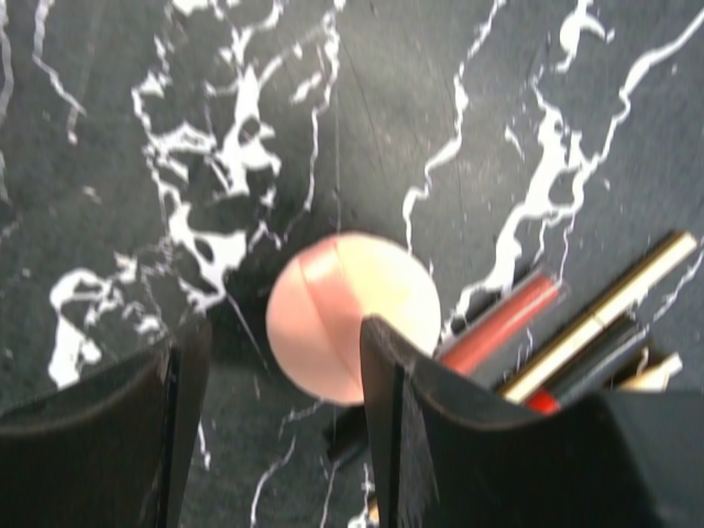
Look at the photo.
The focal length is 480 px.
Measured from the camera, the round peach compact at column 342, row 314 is 6 inches away.
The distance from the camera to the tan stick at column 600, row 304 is 7 inches.
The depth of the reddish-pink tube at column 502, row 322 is 7 inches.
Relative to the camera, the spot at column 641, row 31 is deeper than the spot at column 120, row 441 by 3 inches.
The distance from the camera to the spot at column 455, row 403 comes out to 3 inches.
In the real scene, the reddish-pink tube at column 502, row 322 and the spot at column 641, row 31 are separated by 4 inches, point to point.
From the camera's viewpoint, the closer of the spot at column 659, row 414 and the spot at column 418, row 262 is the spot at column 659, row 414.
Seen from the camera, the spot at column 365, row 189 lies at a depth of 6 inches.
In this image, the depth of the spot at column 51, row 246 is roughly 6 inches.
